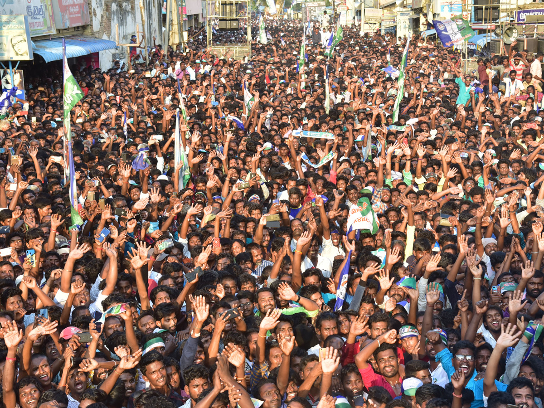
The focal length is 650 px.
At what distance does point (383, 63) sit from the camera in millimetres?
22672

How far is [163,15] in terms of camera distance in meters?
37.1

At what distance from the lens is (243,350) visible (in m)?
4.68

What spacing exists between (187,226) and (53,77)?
15.8m

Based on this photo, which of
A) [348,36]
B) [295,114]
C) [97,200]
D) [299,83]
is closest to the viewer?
[97,200]

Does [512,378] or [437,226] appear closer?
[512,378]

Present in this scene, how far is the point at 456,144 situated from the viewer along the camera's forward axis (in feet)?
30.1

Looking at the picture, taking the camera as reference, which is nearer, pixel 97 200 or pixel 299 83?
pixel 97 200

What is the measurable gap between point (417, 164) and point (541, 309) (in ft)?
14.5

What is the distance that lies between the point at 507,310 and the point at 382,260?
1.55 meters

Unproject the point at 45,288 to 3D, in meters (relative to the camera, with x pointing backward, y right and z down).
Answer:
(-5.75, -2.02, 0.75)

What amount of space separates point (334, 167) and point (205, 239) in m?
3.05

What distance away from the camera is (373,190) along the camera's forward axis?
8.51m

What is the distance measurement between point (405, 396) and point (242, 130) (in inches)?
336

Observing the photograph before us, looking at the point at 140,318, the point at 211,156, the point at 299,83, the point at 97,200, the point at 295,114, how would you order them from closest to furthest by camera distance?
the point at 140,318 < the point at 97,200 < the point at 211,156 < the point at 295,114 < the point at 299,83

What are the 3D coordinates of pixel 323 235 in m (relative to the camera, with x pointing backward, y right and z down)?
(-7.05, 0.56, 0.34)

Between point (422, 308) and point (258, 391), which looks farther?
point (422, 308)

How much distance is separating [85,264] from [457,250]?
3.66m

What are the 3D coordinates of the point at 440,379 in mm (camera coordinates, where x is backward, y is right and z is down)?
(-4562, 1191, 1239)

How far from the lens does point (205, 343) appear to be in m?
4.74

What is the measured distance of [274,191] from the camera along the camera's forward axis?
8461mm

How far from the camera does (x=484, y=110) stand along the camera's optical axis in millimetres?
12805

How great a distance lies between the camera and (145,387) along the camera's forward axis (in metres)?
4.41
